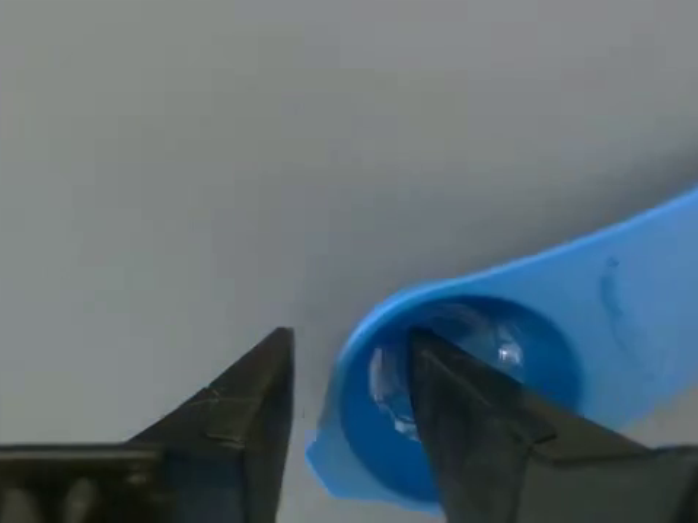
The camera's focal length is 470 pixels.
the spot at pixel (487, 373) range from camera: 8.2 cm
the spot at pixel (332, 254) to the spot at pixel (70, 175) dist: 7.3 cm
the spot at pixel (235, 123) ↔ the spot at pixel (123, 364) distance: 7.9 cm
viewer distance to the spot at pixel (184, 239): 12.5 cm
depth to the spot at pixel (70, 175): 12.0 cm
